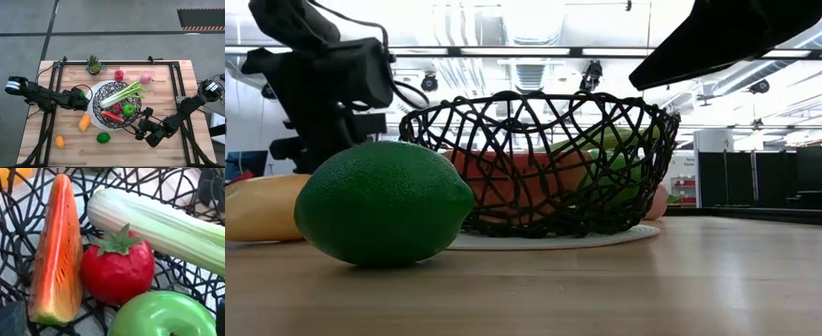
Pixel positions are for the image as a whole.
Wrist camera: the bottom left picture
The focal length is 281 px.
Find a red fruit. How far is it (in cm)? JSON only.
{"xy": [118, 270], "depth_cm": 23.0}
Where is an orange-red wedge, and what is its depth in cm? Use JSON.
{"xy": [56, 253], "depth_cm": 21.3}
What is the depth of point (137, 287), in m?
0.234
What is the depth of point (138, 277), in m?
0.232
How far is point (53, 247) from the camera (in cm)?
21.5
